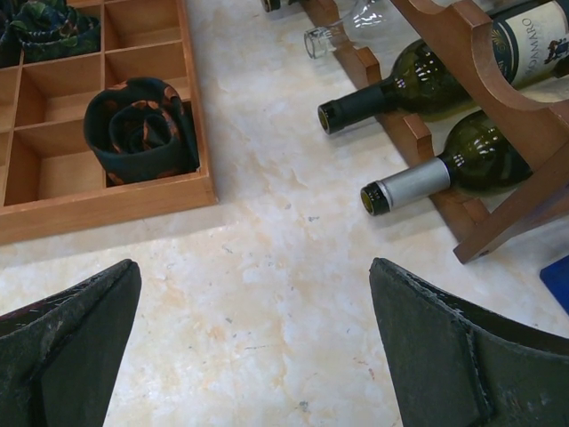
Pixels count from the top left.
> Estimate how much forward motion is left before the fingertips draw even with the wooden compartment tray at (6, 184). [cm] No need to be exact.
Approx. 15 centimeters.
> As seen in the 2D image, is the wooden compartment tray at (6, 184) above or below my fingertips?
In the 2D image, the wooden compartment tray at (6, 184) is above the fingertips.
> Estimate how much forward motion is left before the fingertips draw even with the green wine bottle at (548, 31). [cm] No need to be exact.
Approx. 26 centimeters.
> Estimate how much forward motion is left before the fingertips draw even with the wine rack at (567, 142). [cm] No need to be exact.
Approx. 8 centimeters.
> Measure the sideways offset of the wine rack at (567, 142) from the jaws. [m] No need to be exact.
About 0.17 meters to the right, I think.
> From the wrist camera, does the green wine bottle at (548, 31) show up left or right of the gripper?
Right, as far as I can tell.
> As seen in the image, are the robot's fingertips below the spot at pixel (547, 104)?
Yes.
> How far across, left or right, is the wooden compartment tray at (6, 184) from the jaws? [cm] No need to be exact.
21 centimeters to the left to line up with the wooden compartment tray at (6, 184).
